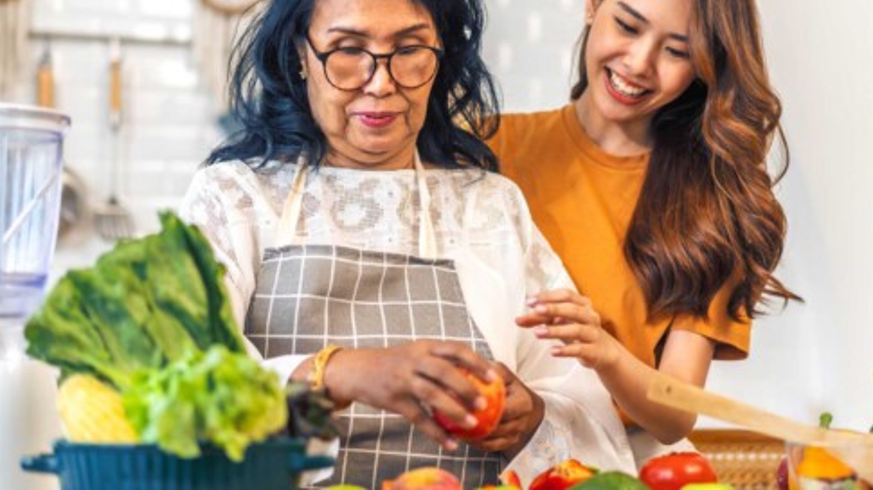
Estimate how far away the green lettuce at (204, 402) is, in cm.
108.4
